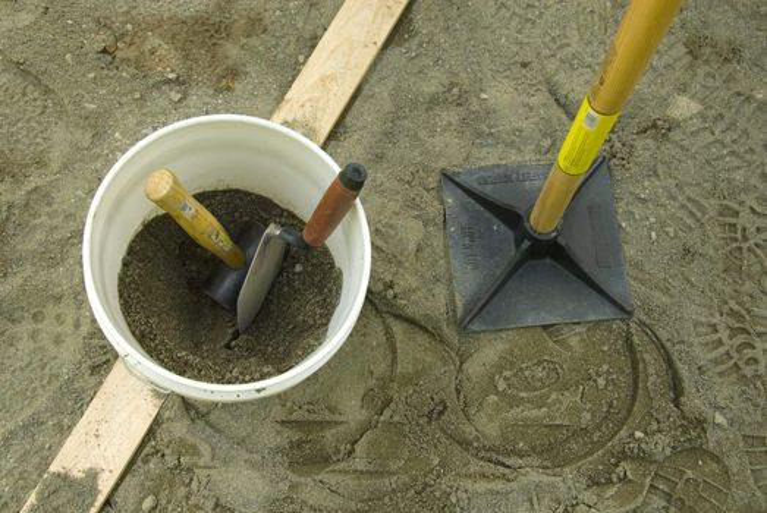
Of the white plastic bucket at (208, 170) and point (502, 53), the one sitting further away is point (502, 53).
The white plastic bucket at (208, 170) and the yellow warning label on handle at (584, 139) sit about 1.3 ft from each other.
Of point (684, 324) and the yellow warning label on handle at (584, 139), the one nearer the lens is the yellow warning label on handle at (584, 139).
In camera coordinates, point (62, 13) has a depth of 5.2 ft.
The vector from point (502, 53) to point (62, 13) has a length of 1.9 ft.
